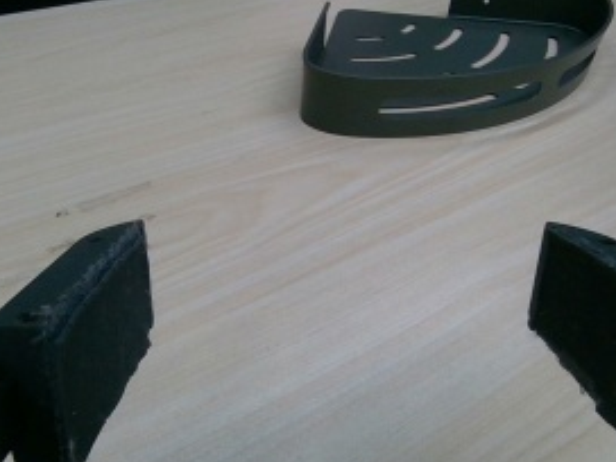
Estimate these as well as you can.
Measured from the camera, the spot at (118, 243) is 0.09 meters away.
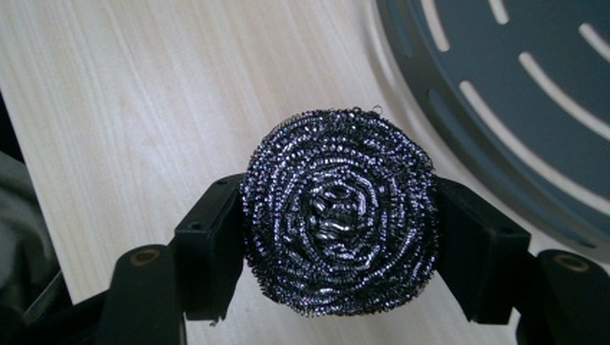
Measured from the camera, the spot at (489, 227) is 0.06 meters away.
